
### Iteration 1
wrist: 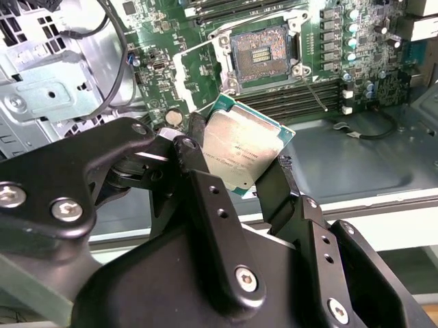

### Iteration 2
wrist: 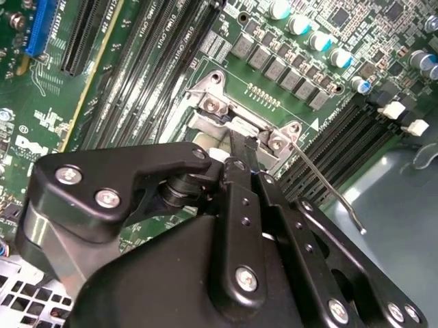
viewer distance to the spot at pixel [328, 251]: 10.4 centimeters.
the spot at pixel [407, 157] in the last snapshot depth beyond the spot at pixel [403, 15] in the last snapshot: 3.4 centimeters.
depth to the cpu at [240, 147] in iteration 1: 14.4 centimeters.
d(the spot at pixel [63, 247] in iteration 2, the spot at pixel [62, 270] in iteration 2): 0.6 centimeters.
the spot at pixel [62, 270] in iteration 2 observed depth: 6.5 centimeters.
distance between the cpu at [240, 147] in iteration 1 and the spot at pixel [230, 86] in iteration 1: 17.7 centimeters.
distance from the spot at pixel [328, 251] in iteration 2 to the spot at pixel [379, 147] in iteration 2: 9.8 centimeters.
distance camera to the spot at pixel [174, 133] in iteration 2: 16.4 centimeters.
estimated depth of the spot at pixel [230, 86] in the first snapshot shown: 30.4 centimeters.
